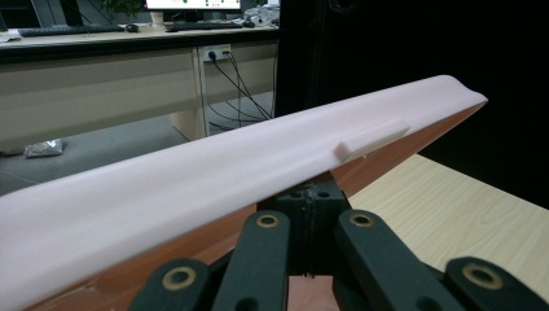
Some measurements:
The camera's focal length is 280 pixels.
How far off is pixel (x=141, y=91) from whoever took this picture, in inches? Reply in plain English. The camera is separated from pixel (x=141, y=91) by 55.2 in.
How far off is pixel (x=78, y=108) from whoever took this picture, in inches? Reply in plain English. The camera is separated from pixel (x=78, y=108) by 50.6 in.
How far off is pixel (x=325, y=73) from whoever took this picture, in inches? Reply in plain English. The camera is separated from pixel (x=325, y=73) by 55.5 in.
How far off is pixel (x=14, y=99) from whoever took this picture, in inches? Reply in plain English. The camera is separated from pixel (x=14, y=99) by 45.0 in.
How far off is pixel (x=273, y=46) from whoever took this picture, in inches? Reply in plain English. The camera is separated from pixel (x=273, y=46) by 67.5 in.
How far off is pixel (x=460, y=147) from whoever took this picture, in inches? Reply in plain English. The camera is separated from pixel (x=460, y=147) by 39.5 in.
